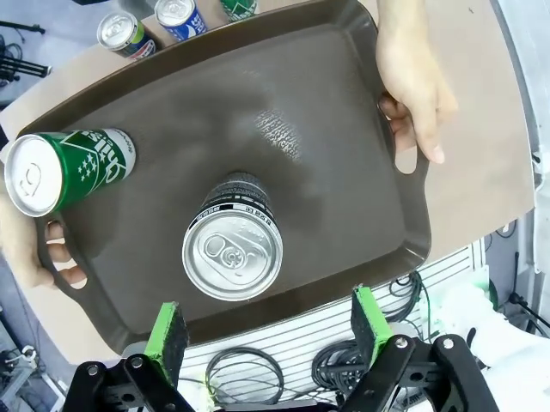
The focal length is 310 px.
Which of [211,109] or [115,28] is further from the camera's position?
[115,28]

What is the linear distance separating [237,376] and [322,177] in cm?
69.0

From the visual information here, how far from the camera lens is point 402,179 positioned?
0.306m

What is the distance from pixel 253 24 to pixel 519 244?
200.8 cm

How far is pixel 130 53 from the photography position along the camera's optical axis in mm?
353

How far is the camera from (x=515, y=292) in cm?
154.3

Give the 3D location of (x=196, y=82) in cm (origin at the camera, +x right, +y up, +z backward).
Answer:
(-7.1, 11.7, -26.7)

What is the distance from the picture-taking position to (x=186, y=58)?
24.6 centimetres

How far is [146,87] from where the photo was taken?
26.3 cm

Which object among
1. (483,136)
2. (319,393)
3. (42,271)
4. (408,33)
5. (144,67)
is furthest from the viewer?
(319,393)

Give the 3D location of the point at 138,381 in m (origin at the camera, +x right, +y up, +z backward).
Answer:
(-0.044, -0.057, -0.085)

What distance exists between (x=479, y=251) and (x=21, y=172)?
3.074 ft

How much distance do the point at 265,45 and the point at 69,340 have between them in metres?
0.730

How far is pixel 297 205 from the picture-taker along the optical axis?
31.2 centimetres

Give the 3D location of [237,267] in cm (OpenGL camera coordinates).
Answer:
(-1.9, -3.2, -16.7)

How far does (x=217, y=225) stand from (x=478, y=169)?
55.7cm

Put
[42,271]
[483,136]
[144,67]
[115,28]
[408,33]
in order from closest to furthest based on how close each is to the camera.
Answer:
[408,33] < [144,67] < [42,271] < [115,28] < [483,136]

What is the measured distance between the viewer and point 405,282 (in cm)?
71.3

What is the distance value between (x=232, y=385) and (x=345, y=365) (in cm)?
31.8

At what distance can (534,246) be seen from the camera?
143.6cm

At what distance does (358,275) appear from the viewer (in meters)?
0.332

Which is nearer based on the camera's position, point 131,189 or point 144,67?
point 144,67

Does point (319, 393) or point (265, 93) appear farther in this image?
point (319, 393)
